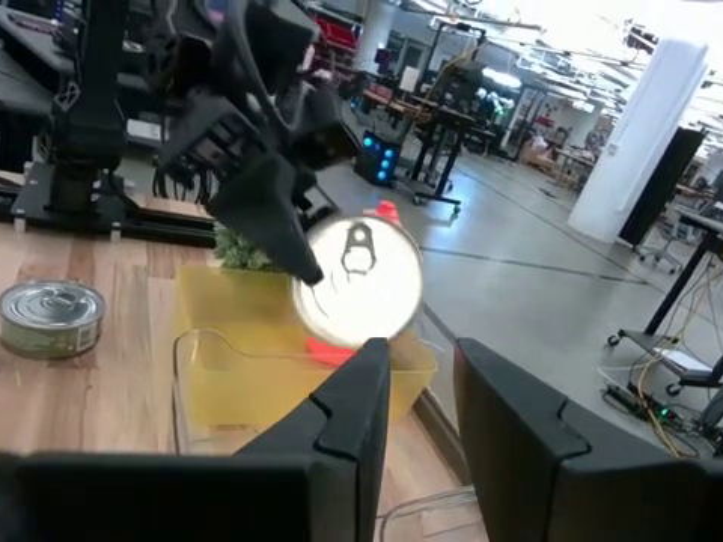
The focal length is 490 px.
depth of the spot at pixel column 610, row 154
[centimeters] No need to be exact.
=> Roughly 549 cm.
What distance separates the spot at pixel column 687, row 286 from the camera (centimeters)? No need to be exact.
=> Maybe 344 cm.
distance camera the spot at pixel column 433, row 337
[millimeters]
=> Depth: 2615 mm.
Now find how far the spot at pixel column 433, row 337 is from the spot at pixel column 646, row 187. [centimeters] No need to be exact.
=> Around 450 cm, point to point.
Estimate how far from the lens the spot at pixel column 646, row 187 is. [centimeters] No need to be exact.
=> I'd estimate 568 cm.
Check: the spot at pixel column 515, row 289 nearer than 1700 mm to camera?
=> no
